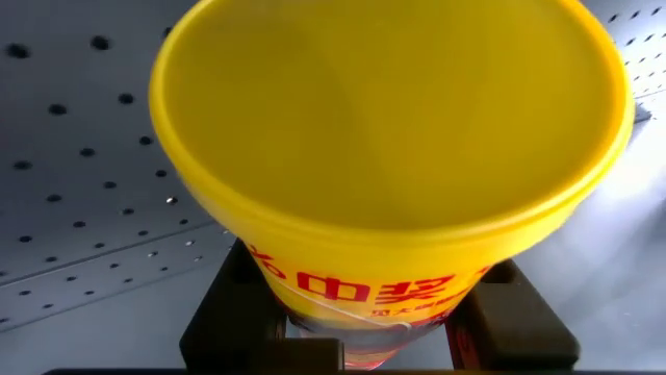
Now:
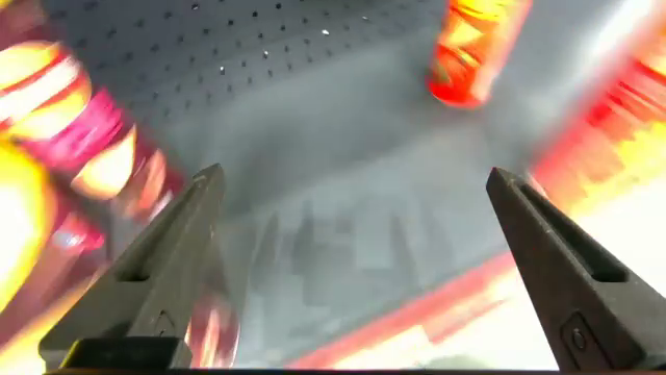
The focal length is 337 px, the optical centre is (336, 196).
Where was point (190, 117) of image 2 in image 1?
out of view
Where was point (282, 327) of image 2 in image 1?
out of view
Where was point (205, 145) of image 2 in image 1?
out of view
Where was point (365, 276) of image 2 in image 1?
out of view
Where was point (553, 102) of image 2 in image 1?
out of view
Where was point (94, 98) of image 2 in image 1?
out of view
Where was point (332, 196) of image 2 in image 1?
out of view
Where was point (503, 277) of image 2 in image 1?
out of view
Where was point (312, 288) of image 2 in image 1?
out of view
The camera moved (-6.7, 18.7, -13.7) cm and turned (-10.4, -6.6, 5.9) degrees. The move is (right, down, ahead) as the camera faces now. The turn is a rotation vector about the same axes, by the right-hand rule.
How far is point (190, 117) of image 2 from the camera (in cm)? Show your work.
Match in image 1: out of view, so can't triangulate
Depth ≈ 39.3 cm
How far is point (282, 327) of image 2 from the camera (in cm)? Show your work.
Match in image 1: out of view, so can't triangulate
Depth ≈ 26.7 cm
